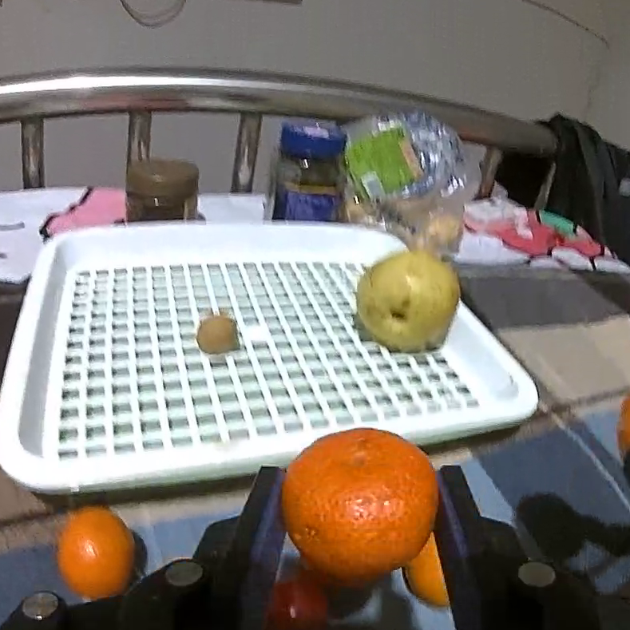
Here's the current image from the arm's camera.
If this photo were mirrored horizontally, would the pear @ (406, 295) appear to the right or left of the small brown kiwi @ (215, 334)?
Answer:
left
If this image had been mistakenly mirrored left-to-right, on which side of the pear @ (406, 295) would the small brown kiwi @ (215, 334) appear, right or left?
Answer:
right
